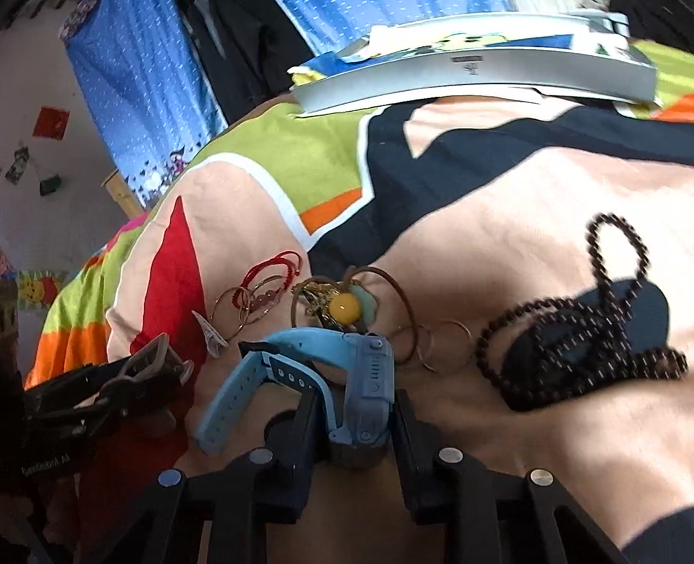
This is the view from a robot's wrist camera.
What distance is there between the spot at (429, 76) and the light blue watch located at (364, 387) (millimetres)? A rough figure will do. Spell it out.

two hundred forty millimetres

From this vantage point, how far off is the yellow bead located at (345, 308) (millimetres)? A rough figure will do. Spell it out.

one hundred seventy-one millimetres

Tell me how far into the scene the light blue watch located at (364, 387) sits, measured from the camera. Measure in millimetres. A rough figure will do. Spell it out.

one hundred five millimetres

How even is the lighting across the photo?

Uneven, with bright patches and dark shadows.

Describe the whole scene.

A black gripper reaches toward a light blue watch lying on a colourful patterned cloth. Bracelets, rings and a string of dark beads are spread around it, and a shallow grey box sits further back. Behind them are blue curtains, dark hanging clothes and a wall with a few small decorations.

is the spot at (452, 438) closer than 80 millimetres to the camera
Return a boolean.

false

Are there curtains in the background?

Yes, blue ones.

